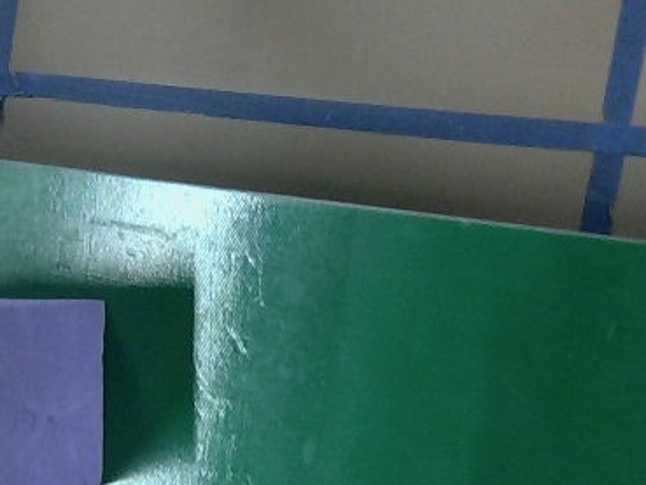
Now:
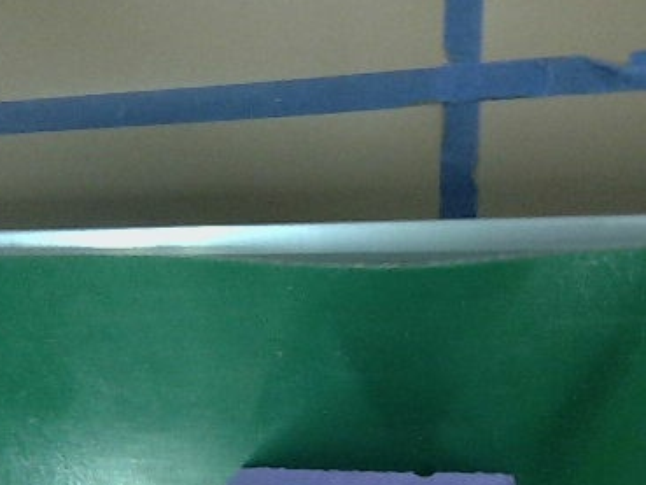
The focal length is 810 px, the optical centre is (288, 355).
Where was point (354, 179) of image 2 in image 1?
[512, 199]
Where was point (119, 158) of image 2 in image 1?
[320, 152]
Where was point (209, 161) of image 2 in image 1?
[395, 167]
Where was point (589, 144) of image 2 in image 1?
out of view
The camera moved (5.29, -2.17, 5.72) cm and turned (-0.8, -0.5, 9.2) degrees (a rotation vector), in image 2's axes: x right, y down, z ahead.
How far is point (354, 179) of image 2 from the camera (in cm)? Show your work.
In image 1: (512, 199)
Lens distortion: small
Without the rotation = (512, 199) rotated by (0.8, 0.5, -9.2) degrees = (491, 152)
Parallax in x = 491 - 354 = 137 px
Pixels from centre = 491 - 288 = 203 px
Depth = (focal length · move right - pixels from centre · move ahead) / parallax = (810 · 5.29 - 203 · 5.72) / 137 = (4284.9 - 1161.16) / 137 = 3123.74 / 137 = 22.8 cm
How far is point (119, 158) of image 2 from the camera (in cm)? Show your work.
In image 1: (320, 152)
Lens distortion: small
Without the rotation = (320, 152) rotated by (0.8, 0.5, -9.2) degrees = (293, 137)
Parallax in x = 293 - 119 = 174 px
Pixels from centre = 293 - 288 = 5 px
Depth = (focal length · move right - pixels from centre · move ahead) / parallax = (810 · 5.29 - 5 · 5.72) / 174 = (4284.9 - 28.6) / 174 = 4256.3 / 174 = 24.5 cm
